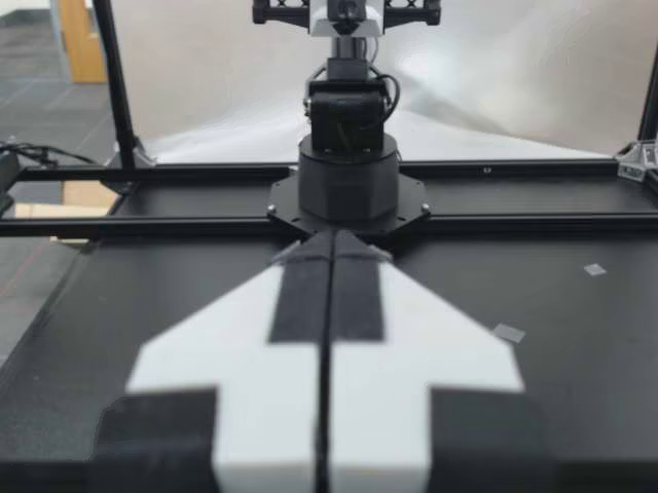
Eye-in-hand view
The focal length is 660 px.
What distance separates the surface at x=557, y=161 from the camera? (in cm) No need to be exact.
It's roughly 100 cm from the lens.
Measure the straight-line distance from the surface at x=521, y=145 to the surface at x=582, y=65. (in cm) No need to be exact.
Around 15 cm.
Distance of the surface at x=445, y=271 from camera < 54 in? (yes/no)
yes
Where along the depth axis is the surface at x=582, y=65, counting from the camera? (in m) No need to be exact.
Roughly 1.02 m from the viewpoint.
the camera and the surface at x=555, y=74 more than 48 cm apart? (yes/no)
yes
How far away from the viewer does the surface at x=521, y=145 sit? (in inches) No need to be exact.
That's 43 in.
